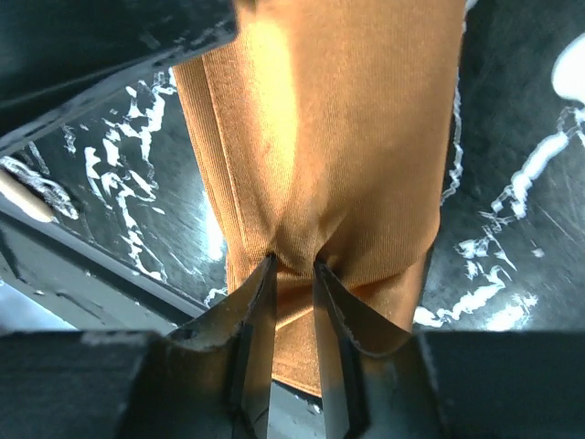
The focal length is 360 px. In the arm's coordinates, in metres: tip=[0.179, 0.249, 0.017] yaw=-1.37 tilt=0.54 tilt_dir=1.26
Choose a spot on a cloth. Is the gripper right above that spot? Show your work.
Cloth: pixel (317, 116)
Where the gripper would land: (291, 270)
Error right in the image ~ 0.014 m
Error up in the image ~ 0.069 m
Image right, in the arm's axes = (cos(yaw), sin(yaw)) = (cos(-1.37), sin(-1.37)) = (0.199, -0.980)
Image up, in the arm's axes = (-sin(yaw), cos(yaw)) = (0.980, 0.199)
Move = error right * image right + error up * image up = 0.014 * (0.199, -0.980) + 0.069 * (0.980, 0.199) = (0.070, 0.000) m
Target = tip + move = (0.179, 0.249) + (0.070, 0.000) = (0.249, 0.249) m
Distance to move = sqrt(0.070**2 + 0.000**2) = 0.070 m
Lined up (within 0.02 m)? 0.070 >= 0.02, so no
